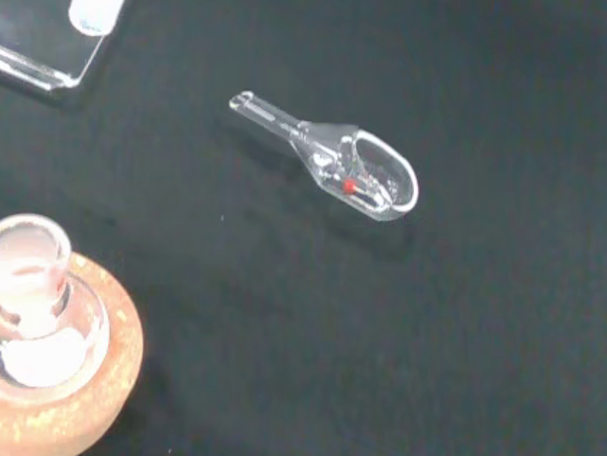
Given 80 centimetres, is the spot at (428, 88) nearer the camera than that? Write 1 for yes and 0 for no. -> 1
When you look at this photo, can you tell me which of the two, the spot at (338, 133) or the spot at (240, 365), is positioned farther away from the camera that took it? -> the spot at (338, 133)
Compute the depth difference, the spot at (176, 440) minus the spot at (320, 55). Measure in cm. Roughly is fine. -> approximately -14 centimetres
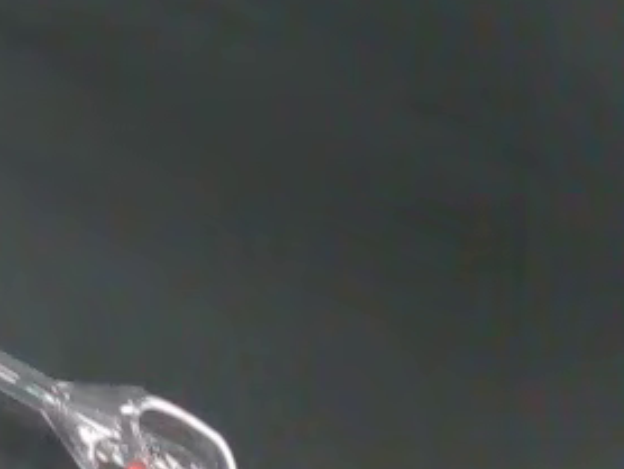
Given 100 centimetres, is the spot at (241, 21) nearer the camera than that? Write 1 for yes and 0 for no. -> 1
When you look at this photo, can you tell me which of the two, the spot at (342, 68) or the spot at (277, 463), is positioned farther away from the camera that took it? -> the spot at (342, 68)
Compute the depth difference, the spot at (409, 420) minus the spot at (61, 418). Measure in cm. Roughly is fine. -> approximately 8 centimetres
